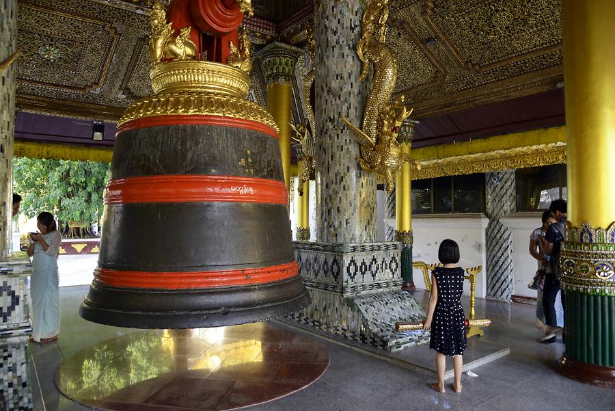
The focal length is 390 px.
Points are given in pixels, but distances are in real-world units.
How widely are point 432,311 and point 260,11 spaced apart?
574 cm

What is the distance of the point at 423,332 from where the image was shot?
3812 millimetres

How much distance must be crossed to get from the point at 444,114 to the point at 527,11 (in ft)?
11.4

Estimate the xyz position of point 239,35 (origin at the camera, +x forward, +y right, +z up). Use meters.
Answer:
(1.20, -0.21, 0.52)

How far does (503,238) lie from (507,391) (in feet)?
20.8

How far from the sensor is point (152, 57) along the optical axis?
104cm

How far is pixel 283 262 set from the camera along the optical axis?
3.46 feet

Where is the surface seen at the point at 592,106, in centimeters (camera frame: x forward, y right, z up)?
(317, 233, 81)

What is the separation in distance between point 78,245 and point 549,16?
1478 cm

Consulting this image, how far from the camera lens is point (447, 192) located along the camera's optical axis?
10.1m

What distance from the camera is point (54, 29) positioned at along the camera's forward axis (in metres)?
6.16

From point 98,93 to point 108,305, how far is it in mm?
8677

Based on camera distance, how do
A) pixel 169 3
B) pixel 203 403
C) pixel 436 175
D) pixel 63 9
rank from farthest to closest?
pixel 436 175, pixel 63 9, pixel 203 403, pixel 169 3

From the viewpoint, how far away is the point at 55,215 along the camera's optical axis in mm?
18031

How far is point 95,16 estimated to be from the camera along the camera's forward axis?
5.99m

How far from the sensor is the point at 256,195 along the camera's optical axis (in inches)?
39.6

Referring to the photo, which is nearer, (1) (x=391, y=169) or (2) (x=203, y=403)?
(2) (x=203, y=403)

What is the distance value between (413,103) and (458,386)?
6.61 meters

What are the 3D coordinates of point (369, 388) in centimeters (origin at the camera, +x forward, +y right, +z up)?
(280, 45, -132)

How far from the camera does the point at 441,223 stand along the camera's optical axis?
386 inches

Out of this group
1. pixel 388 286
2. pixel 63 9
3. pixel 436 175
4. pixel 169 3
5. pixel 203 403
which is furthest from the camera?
pixel 436 175

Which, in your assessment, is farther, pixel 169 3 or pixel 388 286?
pixel 388 286
